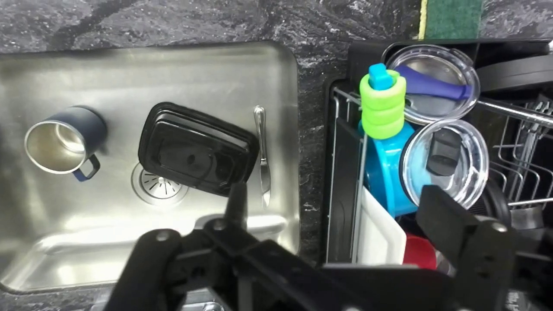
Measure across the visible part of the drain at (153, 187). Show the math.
Physical size ~ 10.9 cm
Edge pixels: (131, 177), (180, 201)
Apparent size = sqrt((180 - 131)**2 + (201 - 177)**2) = 55 px
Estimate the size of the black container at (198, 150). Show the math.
Physical size ~ 22.1 cm
Edge pixels: (142, 130), (252, 169)
Apparent size = sqrt((252 - 142)**2 + (169 - 130)**2) = 117 px
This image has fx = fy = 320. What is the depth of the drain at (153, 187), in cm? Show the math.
Distance = focal length * physical size / apparent size = 320 * 10.9 / 55 = 63.4 cm
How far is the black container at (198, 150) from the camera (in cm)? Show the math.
Distance = focal length * physical size / apparent size = 320 * 22.1 / 117 = 60.4 cm
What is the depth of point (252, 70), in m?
0.594
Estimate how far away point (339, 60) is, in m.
0.461
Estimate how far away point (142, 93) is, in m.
0.592
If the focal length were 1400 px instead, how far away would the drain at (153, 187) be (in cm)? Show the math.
Distance = focal length * physical size / apparent size = 1400 * 10.9 / 55 = 277.5 cm
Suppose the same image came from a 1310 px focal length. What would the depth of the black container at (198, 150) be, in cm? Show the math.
Distance = focal length * physical size / apparent size = 1310 * 22.1 / 117 = 247.4 cm
